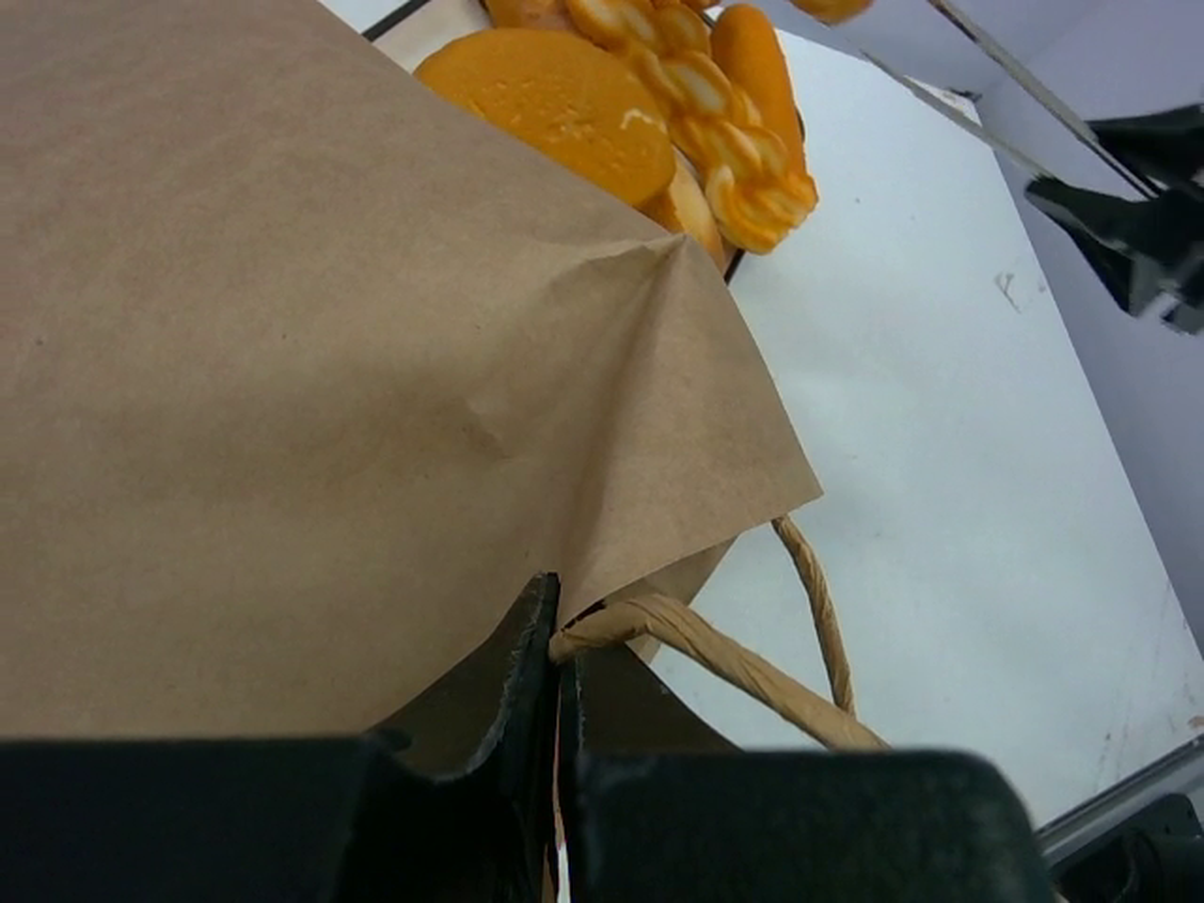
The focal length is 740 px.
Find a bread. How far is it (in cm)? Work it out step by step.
Location: (557, 93)
Endpoints: (461, 38), (674, 160)
Apparent size = √((674 - 461)² + (160 - 38)²) = 245 px
Actual size ≈ 13.1 cm
Depth = focal length × actual size / apparent size = 740 × 13.1 / 245 = 39.6 cm
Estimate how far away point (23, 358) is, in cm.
20.6
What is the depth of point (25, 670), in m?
0.19
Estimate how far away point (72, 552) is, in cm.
19.8
